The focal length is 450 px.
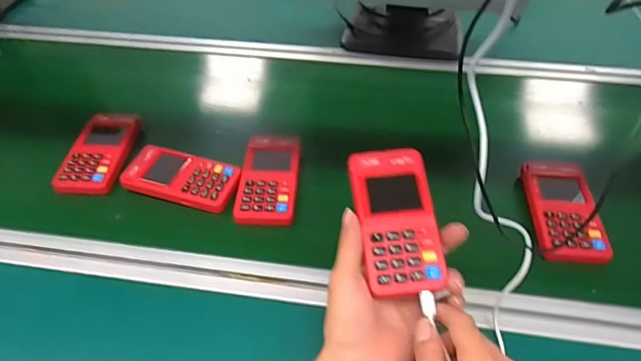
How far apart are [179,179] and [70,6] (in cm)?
65.9

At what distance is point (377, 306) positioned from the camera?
0.399 metres

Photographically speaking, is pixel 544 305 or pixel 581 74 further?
pixel 581 74

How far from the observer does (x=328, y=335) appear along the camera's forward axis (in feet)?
1.234

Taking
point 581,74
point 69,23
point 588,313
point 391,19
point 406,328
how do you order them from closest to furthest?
point 406,328
point 588,313
point 581,74
point 391,19
point 69,23

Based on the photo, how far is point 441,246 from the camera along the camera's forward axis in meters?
0.407

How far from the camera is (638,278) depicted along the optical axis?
2.609 ft

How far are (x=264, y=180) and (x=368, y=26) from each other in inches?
17.02

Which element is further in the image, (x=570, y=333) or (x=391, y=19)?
(x=391, y=19)

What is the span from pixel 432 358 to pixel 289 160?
30.6 centimetres

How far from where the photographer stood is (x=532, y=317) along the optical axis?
2.001 feet

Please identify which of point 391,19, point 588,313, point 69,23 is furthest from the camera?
point 69,23

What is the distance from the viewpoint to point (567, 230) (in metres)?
0.494

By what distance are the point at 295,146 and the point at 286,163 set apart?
0.028 m

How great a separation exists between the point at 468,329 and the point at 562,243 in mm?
206

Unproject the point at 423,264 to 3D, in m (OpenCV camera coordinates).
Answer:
(0.090, 0.073, 0.393)

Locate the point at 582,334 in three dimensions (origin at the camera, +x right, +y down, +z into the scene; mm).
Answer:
(326, 192, 563)

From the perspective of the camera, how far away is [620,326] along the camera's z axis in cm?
53.1

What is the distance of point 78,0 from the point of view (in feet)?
3.179

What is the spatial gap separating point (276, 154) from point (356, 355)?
289mm

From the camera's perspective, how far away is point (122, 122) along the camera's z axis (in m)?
0.636

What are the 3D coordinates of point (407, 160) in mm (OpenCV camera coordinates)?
(84, -19, 434)

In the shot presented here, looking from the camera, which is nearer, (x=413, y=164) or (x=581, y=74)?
(x=413, y=164)
